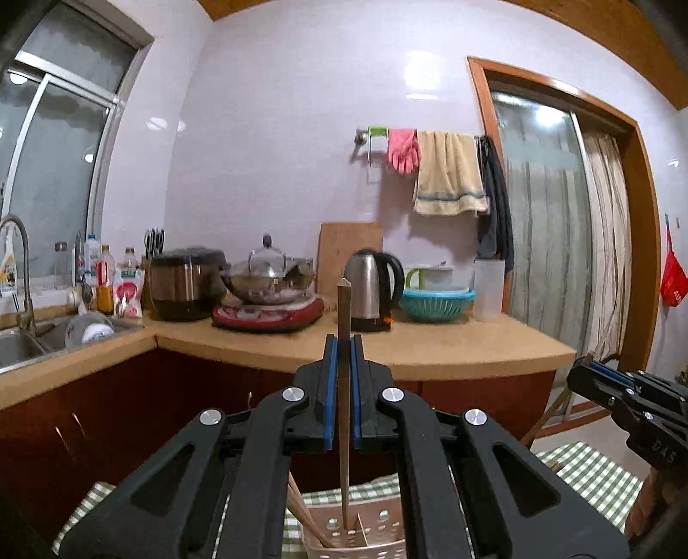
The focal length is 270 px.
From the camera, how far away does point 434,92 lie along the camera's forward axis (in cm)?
99.5

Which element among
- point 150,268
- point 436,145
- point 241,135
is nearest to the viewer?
point 150,268

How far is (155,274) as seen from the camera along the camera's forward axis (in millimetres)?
712

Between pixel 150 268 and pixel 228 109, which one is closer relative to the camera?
pixel 150 268

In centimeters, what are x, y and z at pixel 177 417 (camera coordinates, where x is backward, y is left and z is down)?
(-63.9, 53.6, 45.0)

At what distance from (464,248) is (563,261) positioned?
0.815 meters

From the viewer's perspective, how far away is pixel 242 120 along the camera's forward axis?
44.81 inches

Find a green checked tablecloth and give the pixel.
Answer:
[594, 477]

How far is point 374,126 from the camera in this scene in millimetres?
1048

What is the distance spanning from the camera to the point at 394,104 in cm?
102.8

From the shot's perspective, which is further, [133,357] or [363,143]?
[363,143]

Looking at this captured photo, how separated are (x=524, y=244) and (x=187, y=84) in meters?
2.324

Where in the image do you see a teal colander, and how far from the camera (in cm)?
[437, 303], 77.7 cm

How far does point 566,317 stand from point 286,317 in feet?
5.218

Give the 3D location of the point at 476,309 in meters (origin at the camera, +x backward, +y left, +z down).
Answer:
(-0.858, -0.471, 0.115)

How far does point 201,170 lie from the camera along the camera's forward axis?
1.187m

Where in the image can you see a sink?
(17, 344)

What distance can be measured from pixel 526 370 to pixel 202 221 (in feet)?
4.710

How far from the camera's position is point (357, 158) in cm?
106.9

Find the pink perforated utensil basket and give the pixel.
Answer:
(379, 538)

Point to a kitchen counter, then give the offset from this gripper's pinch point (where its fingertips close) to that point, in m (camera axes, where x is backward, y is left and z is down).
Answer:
[430,348], offset (-0.456, -0.204, 0.134)

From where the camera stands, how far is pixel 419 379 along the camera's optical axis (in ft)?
1.646

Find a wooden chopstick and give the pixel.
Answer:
(344, 413)
